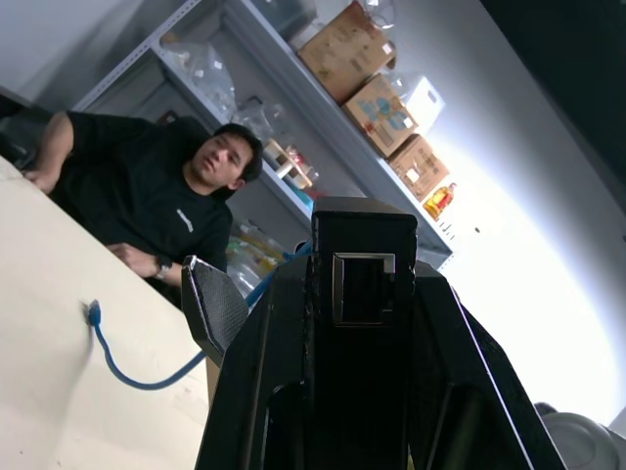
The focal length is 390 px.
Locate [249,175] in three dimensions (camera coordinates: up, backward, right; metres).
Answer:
(0.194, -1.226, -0.200)

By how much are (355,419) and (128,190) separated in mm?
1144

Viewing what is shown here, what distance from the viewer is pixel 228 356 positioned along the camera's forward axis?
0.226 feet

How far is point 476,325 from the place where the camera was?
0.074 m

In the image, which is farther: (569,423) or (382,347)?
(569,423)

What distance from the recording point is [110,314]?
1.557 feet

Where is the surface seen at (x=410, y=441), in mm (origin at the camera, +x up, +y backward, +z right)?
(-43, -80, 20)

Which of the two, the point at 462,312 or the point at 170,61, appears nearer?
the point at 462,312

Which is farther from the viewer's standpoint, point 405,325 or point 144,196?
point 144,196

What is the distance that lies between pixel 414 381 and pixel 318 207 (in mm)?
43

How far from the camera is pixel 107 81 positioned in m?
1.346

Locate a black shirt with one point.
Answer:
(156, 197)

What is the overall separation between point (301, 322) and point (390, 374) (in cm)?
2.3

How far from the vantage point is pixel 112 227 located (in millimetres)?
1076

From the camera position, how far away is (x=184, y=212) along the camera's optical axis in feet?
3.890

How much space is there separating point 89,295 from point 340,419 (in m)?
0.483

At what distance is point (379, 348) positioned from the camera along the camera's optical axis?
0.080 meters

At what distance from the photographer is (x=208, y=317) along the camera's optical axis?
0.393 ft
